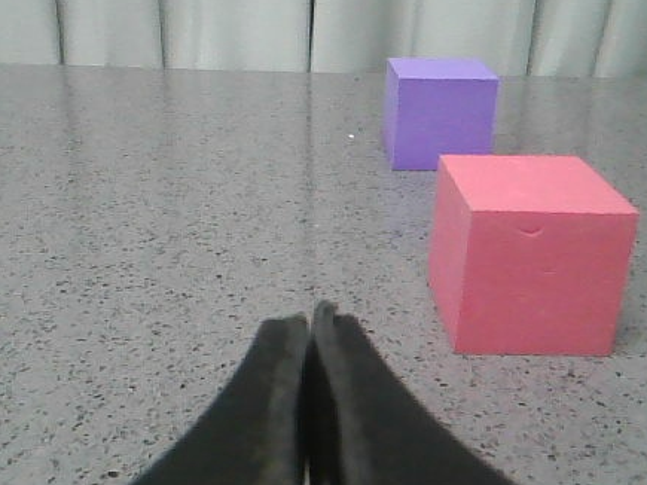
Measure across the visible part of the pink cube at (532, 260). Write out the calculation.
Actual size ≈ 8.0 cm
Opposite edges: (531, 352), (534, 156)
Apparent size = √((534 − 531)² + (352 − 156)²) = 196 px
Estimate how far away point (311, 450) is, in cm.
10.3
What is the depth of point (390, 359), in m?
0.28
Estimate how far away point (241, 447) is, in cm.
7.8
